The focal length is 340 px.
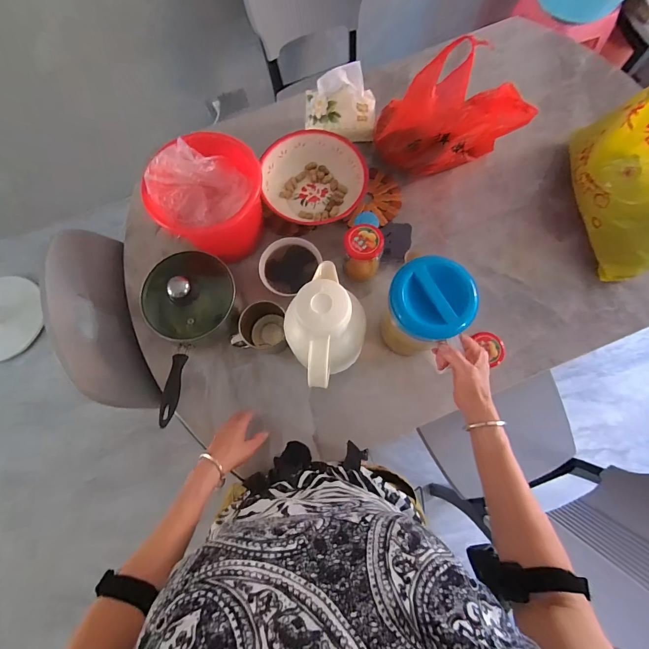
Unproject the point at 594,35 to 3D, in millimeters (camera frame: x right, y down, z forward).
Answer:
(1068, -1146, 1346)

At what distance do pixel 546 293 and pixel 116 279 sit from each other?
0.932 meters

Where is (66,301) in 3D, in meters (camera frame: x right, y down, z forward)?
(-0.485, -0.044, 0.638)

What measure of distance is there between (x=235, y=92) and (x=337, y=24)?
0.468 meters

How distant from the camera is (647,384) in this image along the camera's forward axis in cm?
134.3

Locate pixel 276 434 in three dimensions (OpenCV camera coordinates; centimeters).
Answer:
(-9.2, 21.3, 65.6)

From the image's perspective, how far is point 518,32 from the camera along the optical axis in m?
0.889

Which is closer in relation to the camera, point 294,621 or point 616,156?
point 294,621

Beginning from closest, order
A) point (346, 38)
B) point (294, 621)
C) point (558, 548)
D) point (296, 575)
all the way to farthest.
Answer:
1. point (294, 621)
2. point (296, 575)
3. point (558, 548)
4. point (346, 38)

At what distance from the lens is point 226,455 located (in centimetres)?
48.5

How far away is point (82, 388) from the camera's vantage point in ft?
1.972

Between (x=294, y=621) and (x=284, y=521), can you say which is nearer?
(x=294, y=621)

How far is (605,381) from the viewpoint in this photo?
1.350 metres

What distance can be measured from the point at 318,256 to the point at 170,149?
1.056 feet

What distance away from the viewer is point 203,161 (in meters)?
0.593

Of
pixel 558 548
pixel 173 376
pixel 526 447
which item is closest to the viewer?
pixel 558 548

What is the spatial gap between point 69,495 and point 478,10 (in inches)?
100.96

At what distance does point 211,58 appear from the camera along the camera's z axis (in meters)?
1.322

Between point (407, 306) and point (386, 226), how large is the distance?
290 mm

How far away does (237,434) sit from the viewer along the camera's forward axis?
0.513 metres

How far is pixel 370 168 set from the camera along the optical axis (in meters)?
0.795

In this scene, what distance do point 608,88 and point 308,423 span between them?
3.623 ft

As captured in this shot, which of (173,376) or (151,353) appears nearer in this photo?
(173,376)
